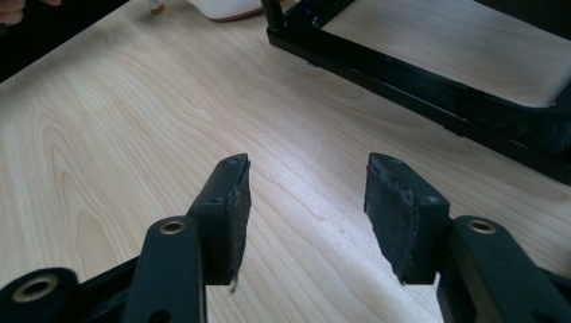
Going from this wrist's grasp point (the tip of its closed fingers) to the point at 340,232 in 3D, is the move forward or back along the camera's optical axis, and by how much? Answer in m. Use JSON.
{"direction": "forward", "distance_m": 0.061}

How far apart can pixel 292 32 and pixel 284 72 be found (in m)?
0.04

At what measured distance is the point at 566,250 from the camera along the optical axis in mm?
140

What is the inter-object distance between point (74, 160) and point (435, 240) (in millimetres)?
309

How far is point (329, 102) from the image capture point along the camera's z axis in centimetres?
23.1

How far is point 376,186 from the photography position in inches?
3.65

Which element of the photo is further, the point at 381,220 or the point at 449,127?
the point at 449,127

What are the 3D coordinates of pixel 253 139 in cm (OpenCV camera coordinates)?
(-2.4, -1.7, 23.0)

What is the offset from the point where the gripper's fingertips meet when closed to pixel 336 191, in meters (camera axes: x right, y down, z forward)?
(0.024, 0.013, 0.076)

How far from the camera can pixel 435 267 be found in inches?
2.93

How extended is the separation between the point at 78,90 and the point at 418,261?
398 millimetres

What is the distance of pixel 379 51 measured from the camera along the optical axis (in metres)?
0.25

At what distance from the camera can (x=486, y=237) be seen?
6.3cm

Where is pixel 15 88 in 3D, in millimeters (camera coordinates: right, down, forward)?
(-356, -97, 385)

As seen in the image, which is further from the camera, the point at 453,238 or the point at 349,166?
the point at 349,166

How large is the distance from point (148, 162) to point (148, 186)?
0.03 m

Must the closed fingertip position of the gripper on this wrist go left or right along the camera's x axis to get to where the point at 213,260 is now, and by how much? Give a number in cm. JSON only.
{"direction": "left", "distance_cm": 2.6}

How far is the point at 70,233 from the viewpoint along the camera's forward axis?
22.5 centimetres

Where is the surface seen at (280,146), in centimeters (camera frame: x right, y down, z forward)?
(-0.3, -1.1, 21.9)

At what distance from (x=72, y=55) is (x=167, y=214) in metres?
0.33

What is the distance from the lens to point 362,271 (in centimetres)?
15.9

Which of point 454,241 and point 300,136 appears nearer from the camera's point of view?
point 454,241

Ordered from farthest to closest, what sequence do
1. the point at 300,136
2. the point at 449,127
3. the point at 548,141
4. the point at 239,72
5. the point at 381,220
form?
the point at 239,72, the point at 300,136, the point at 449,127, the point at 548,141, the point at 381,220

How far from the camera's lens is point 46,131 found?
312 millimetres

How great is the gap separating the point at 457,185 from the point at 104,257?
0.24 meters

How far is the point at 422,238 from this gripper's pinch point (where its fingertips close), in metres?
0.05

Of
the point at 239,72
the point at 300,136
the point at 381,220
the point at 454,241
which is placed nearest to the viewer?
the point at 454,241
